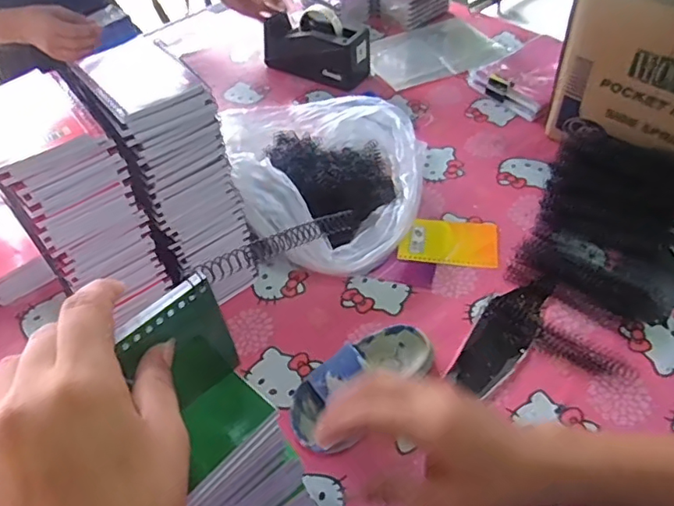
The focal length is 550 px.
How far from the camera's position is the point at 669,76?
2.264 feet

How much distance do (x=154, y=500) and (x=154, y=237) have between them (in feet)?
1.375

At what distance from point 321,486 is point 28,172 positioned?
390 mm

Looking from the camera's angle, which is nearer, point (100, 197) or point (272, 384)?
point (100, 197)

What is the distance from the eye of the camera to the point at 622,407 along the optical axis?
1.886 feet

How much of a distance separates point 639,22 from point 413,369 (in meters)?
0.522

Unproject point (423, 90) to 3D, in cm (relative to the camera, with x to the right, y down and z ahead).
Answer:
(15.4, -29.1, 98.5)

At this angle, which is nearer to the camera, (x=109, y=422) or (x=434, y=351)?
(x=109, y=422)

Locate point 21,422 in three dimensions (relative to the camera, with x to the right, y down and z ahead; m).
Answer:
(-0.107, 0.057, 0.188)

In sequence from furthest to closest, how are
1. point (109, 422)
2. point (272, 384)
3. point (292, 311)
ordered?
1. point (292, 311)
2. point (272, 384)
3. point (109, 422)

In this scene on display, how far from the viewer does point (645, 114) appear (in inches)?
29.06

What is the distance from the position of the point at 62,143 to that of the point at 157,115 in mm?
85

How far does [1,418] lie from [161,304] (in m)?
0.087

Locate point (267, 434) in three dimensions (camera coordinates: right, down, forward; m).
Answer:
(-0.039, 0.103, 0.313)

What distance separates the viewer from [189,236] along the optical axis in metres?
0.613

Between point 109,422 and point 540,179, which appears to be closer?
point 109,422

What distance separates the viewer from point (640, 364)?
1.983 ft

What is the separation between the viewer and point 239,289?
2.359 feet

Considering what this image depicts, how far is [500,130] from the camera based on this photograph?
926mm

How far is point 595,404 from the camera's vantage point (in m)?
0.580

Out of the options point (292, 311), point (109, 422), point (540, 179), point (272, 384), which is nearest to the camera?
point (109, 422)

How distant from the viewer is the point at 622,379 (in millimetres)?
593

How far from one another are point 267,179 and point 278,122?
245 millimetres
